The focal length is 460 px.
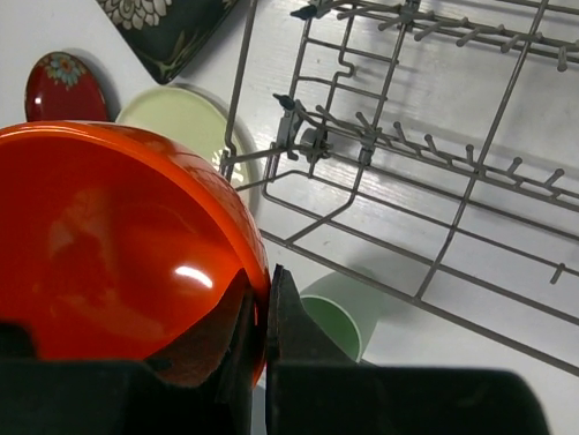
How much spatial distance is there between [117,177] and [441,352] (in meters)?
0.379

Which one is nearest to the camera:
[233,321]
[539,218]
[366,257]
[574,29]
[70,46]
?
[233,321]

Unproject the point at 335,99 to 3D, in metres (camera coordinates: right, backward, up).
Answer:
(0.043, -0.428, 0.111)

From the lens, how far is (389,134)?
0.411m

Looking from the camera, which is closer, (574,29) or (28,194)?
(28,194)

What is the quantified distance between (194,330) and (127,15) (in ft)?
1.649

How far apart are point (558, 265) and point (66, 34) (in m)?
0.603

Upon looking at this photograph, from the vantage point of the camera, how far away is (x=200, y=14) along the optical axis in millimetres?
460

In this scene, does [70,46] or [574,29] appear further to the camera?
[70,46]

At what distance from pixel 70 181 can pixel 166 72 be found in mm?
358

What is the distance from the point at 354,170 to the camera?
17.22 inches

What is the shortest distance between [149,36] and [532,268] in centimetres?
44.7

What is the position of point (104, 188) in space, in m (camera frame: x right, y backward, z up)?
(-0.070, -0.168, 0.011)

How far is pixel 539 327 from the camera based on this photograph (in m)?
0.396

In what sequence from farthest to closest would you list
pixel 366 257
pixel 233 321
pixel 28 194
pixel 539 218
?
pixel 366 257
pixel 539 218
pixel 28 194
pixel 233 321

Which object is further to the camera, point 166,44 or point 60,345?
point 166,44

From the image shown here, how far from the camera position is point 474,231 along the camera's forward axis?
39.9cm

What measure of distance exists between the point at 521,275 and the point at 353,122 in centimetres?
20.1

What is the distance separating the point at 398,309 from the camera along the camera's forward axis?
1.484ft

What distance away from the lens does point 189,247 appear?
0.182 meters

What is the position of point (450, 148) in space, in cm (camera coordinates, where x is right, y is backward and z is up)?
(13.7, -38.9, 5.9)

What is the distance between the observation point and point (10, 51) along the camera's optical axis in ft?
2.030

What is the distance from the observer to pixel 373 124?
390mm
